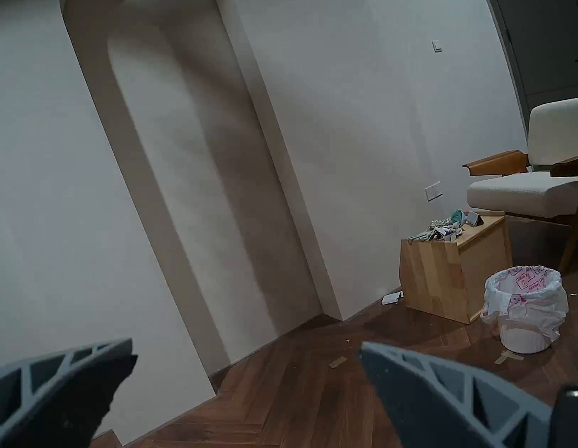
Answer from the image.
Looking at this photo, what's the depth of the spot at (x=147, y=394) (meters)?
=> 1.412 meters
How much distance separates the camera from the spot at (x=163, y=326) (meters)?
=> 1.455 meters
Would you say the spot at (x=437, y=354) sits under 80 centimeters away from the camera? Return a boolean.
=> false
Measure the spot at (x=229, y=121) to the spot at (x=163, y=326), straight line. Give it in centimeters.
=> 108.5 centimeters
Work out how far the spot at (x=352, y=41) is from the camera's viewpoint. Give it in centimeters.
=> 196.3 centimeters
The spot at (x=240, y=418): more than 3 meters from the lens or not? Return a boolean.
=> false
